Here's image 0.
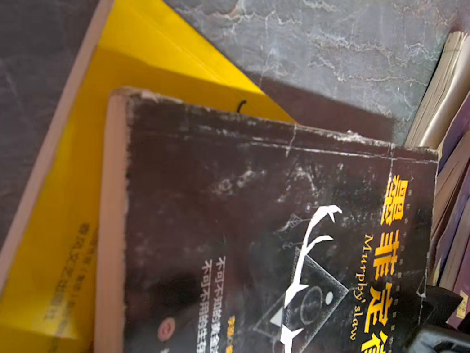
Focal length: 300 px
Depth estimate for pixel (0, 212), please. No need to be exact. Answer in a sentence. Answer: Looking through the camera, pixel (0, 212) is about 8 cm away.
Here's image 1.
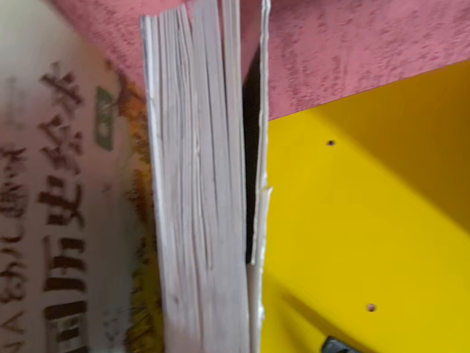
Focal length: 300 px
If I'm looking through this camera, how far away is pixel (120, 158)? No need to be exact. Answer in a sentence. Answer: Pixel (120, 158) lies at roughly 16 cm from the camera.
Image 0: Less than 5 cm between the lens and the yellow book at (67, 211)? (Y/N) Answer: N
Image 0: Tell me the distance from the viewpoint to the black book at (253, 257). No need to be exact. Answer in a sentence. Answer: The black book at (253, 257) appears at a camera distance of 11 cm.
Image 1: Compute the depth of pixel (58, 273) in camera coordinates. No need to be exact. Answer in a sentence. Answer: The distance between the lens and pixel (58, 273) is 11 cm.
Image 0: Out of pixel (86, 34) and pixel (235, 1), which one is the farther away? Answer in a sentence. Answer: Between pixel (86, 34) and pixel (235, 1), the object deeper in the scene is pixel (235, 1).
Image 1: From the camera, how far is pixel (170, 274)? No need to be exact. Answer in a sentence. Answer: Pixel (170, 274) is at a depth of 7 cm.
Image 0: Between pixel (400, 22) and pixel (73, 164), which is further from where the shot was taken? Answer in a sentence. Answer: Between pixel (73, 164) and pixel (400, 22), the greater distance from the camera belongs to pixel (400, 22).
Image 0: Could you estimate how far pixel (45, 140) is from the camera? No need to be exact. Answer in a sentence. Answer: Relative to the camera, pixel (45, 140) sits at a depth of 8 cm.
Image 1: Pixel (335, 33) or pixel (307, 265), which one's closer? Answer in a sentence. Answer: Between pixel (307, 265) and pixel (335, 33), the one closer to the camera is pixel (307, 265).
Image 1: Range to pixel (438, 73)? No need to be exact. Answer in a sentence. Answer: Pixel (438, 73) lies at roughly 26 cm from the camera.
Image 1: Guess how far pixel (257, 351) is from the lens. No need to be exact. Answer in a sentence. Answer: The image puts pixel (257, 351) at a depth of 7 cm.
